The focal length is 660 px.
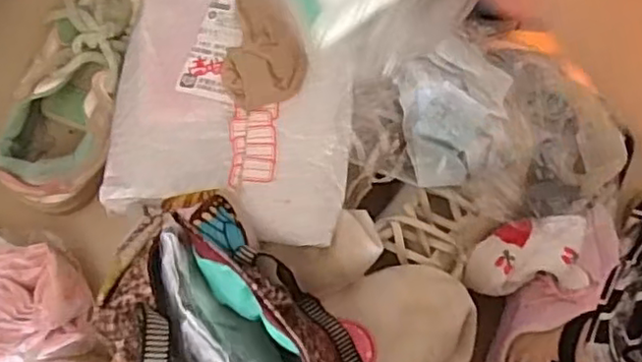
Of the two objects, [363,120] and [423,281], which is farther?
[363,120]

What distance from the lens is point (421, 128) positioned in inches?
19.64

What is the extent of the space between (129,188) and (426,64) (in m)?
0.24

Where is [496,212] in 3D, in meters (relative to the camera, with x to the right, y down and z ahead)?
(0.133, 0.024, 0.508)

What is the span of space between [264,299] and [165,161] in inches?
6.18

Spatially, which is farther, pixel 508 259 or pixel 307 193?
pixel 508 259

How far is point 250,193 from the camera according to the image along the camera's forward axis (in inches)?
18.02

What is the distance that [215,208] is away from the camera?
0.43 m

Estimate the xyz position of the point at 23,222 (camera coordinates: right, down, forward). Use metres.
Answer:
(-0.290, 0.041, 0.627)

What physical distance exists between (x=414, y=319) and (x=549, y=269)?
0.412 feet

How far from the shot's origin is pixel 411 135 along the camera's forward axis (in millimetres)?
502

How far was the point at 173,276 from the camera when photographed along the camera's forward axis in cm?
39.2

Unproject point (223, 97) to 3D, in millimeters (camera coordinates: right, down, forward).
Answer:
(-74, -63, 497)

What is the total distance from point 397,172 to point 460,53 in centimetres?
10.9

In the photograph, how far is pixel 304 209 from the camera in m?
0.45

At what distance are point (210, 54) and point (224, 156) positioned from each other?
0.09m

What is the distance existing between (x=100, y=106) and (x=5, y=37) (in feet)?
0.57

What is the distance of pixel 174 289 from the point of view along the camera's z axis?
39.0cm

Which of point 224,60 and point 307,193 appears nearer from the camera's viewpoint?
point 307,193

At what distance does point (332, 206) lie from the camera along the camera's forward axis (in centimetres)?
45.6

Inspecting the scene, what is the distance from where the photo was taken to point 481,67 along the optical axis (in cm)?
52.0
